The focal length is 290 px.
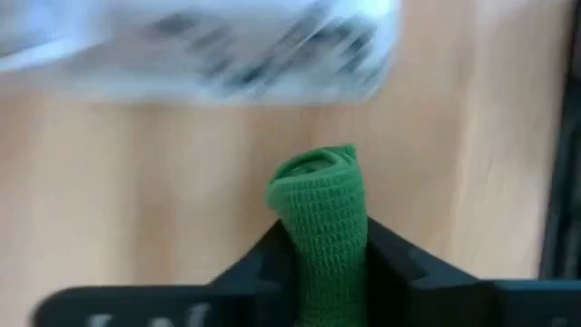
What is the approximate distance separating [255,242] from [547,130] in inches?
5.32

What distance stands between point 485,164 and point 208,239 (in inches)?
4.78

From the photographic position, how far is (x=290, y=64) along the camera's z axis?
4.04 inches

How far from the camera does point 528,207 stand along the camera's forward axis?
129 millimetres

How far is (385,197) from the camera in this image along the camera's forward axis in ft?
0.41

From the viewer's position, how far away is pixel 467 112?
0.405 feet

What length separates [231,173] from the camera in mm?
118

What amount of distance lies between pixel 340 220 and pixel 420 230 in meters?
0.06

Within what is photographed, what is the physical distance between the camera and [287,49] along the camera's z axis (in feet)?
0.32

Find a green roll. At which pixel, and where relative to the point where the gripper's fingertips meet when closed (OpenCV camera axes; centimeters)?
[321,217], offset (-0.2, -0.5, -3.0)

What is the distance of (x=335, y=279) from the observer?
0.263 ft

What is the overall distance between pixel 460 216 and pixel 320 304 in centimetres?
8.2

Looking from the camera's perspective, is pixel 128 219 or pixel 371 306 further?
pixel 128 219

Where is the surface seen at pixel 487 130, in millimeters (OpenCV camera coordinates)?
(83, -15, 125)

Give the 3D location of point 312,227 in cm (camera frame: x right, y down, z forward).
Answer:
(0.5, 1.6, 8.0)

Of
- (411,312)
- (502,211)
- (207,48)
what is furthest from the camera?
(502,211)

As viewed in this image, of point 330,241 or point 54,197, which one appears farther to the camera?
point 54,197

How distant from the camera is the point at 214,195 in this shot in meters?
0.12
